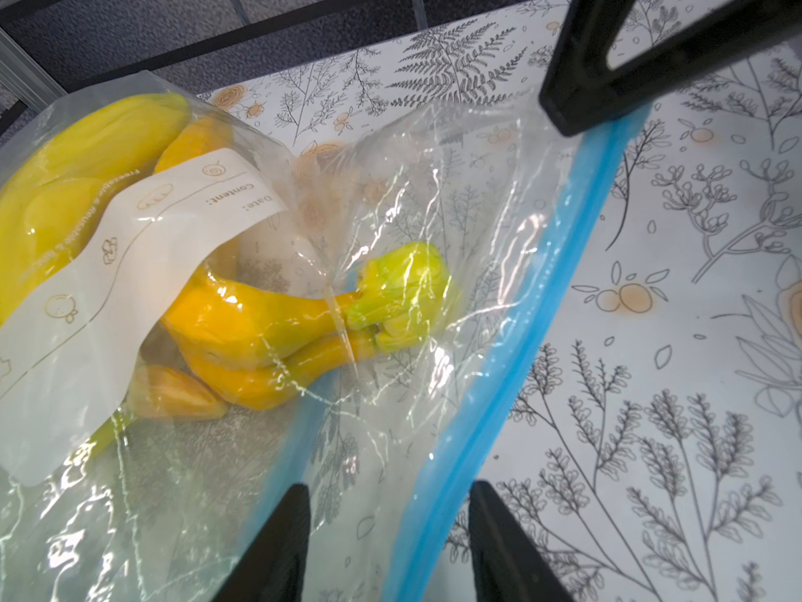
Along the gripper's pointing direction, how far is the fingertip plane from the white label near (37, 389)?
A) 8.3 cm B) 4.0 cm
B) 4.0 cm

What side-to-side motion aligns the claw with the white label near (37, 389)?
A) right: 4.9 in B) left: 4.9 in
B) left: 4.9 in

